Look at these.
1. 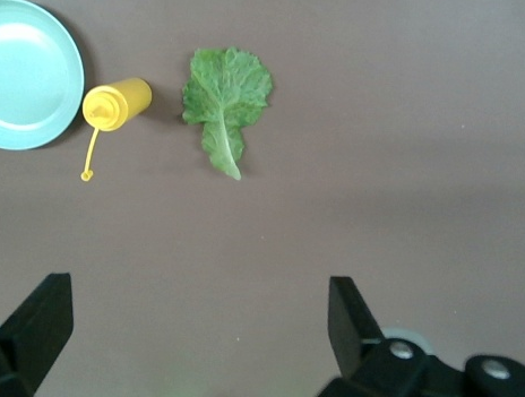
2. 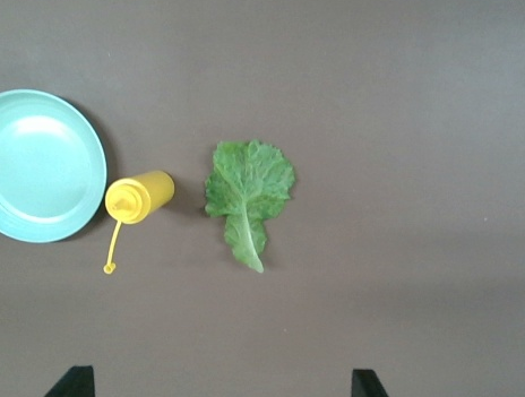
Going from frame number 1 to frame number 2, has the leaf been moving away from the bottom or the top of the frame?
The top

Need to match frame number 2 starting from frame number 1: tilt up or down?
Up

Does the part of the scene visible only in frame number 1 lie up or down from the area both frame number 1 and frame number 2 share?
Down

